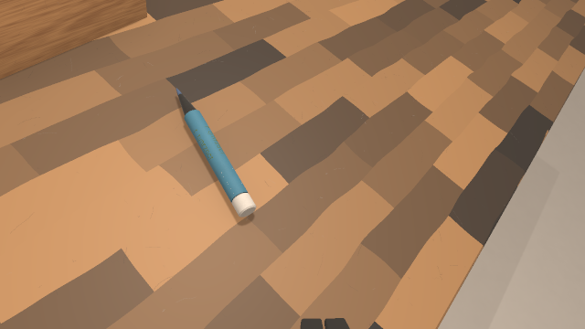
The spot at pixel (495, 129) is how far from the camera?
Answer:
39.4 cm.
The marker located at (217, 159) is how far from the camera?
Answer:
26.2 cm.
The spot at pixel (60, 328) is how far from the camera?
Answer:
19.0 cm.
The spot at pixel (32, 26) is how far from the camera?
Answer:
26.6 cm.
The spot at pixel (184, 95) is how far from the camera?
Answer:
30.7 cm.
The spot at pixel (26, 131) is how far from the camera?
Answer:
25.1 cm.
